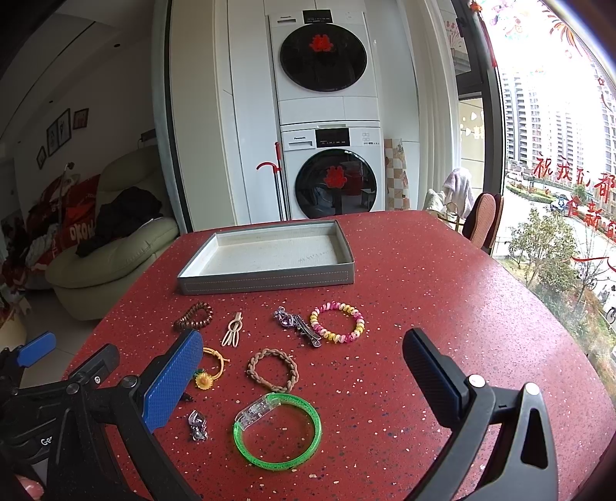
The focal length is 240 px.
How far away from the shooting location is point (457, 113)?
0.834 m

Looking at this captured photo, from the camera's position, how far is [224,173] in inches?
42.17

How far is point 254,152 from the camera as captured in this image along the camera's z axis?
4.298 ft

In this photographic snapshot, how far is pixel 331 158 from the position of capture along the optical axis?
1290mm

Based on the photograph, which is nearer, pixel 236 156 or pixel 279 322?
pixel 279 322

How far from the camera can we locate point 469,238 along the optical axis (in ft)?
2.521

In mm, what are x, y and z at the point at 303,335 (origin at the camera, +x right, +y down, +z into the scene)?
(3, 86, 278)

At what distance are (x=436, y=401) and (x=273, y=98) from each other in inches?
59.06

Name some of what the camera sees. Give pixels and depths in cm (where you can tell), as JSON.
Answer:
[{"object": "green bangle", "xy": [277, 435]}, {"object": "silver clip", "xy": [298, 326], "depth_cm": 28.5}, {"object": "pink-yellow bracelet", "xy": [338, 321]}, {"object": "chair", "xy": [482, 217], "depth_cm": 70.0}, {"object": "window", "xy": [558, 173]}, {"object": "braided band", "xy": [272, 369]}]

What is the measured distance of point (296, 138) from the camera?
48.67 inches

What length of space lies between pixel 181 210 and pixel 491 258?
4.420 ft

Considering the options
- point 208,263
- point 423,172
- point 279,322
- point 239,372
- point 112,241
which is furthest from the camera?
point 423,172

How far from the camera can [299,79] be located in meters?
1.052

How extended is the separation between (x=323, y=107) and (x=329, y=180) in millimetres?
447

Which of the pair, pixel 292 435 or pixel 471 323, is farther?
pixel 471 323

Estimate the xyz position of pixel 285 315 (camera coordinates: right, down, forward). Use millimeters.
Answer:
(-20, 66, 298)

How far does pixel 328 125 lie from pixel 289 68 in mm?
432

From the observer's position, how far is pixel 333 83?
1.055m
